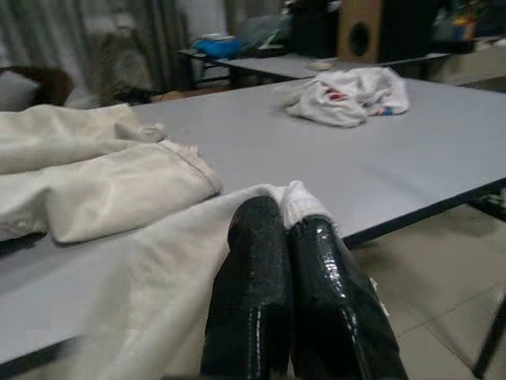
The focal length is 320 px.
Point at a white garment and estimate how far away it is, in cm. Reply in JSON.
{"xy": [337, 98], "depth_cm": 62.0}
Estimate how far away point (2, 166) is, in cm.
31.9
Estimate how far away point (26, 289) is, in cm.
25.6
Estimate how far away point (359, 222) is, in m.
0.317
